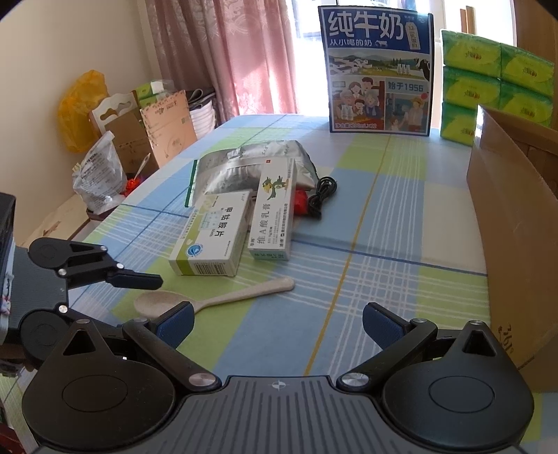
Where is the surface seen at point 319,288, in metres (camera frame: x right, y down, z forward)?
(0.039, 0.044, 0.241)

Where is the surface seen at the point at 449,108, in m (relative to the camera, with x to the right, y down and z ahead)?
(0.358, -0.276, 0.405)

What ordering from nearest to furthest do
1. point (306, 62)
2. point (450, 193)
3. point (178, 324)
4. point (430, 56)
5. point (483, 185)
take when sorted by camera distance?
point (178, 324) → point (483, 185) → point (450, 193) → point (430, 56) → point (306, 62)

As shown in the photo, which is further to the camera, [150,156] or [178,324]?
[150,156]

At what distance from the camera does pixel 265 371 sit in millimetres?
185

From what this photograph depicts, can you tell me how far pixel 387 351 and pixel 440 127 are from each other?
0.570 metres

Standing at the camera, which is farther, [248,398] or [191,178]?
[191,178]

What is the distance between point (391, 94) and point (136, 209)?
527 mm

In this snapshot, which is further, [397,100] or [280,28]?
[280,28]

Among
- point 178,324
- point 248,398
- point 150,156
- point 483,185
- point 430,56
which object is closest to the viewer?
point 248,398

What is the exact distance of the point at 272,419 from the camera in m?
0.045

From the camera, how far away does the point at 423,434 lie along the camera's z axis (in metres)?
0.034

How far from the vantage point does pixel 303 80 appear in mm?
1299

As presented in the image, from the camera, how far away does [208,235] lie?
281mm

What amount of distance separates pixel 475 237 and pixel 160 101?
1291mm

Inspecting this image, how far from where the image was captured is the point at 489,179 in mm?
223

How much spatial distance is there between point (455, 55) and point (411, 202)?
361 mm

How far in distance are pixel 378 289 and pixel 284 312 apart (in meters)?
0.090

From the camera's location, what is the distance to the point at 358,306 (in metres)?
0.218

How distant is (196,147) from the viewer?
56.1cm

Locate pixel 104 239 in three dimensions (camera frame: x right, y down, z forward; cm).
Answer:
(-27.8, -0.3, 35.4)

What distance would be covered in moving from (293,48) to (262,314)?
4.722ft

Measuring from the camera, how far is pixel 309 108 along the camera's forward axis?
140.4 centimetres
